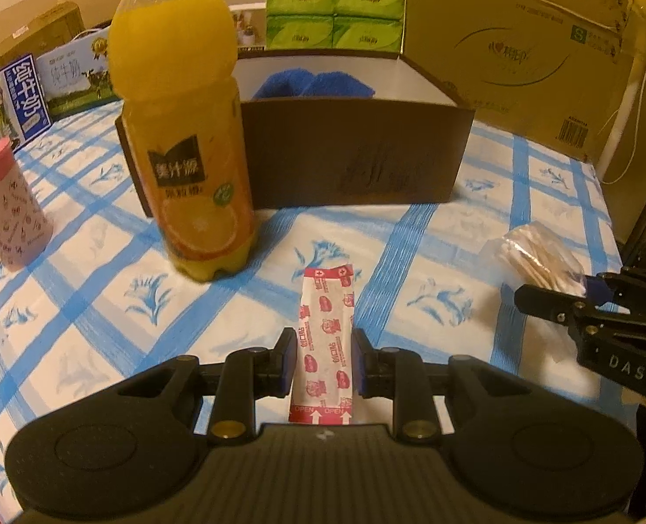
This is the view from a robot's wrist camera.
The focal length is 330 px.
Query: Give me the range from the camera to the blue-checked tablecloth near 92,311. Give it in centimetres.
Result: Depth: 23.6 centimetres.
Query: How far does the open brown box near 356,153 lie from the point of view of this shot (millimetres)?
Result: I'd estimate 291 millimetres.
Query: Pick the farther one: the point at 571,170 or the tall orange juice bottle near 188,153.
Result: The point at 571,170 is further.
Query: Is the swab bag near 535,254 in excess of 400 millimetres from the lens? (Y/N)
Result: N
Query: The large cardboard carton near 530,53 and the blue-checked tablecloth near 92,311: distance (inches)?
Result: Estimated: 27.5 inches.
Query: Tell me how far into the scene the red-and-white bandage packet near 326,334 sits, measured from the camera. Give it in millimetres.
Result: About 156 millimetres.
